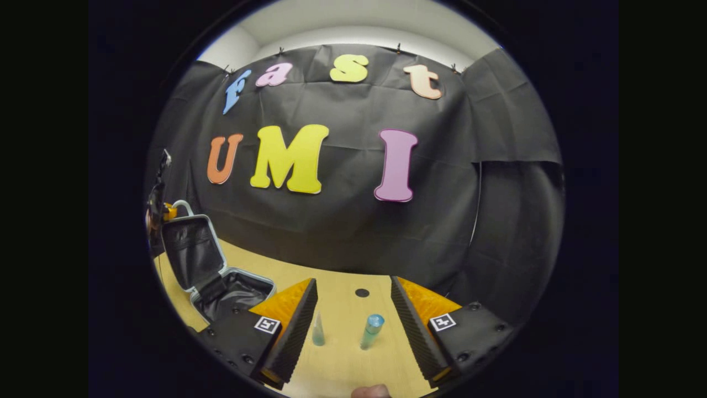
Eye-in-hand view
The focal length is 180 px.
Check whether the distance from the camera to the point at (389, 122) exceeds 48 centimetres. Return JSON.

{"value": true}

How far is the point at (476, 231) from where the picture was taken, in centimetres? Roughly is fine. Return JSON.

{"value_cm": 74}

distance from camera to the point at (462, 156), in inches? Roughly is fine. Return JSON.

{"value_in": 27}

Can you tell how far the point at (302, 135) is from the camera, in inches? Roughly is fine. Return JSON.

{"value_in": 27}

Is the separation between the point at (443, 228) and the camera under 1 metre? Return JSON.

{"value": true}

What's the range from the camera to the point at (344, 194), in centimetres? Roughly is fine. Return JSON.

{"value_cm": 73}

